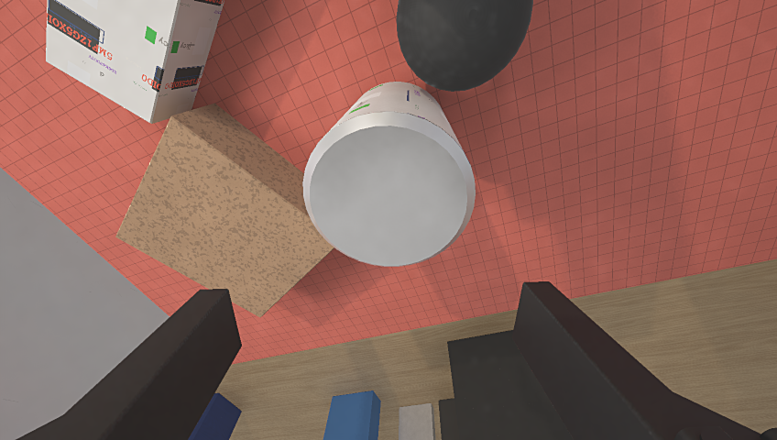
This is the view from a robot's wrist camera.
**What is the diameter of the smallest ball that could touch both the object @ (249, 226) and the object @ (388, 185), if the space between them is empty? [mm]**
38 mm

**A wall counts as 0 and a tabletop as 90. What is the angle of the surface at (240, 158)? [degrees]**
0 deg

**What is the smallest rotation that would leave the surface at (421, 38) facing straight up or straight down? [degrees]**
41 deg

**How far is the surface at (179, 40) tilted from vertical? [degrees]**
0 deg

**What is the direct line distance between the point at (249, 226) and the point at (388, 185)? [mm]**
140 mm

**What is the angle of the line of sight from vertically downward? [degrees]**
32 deg

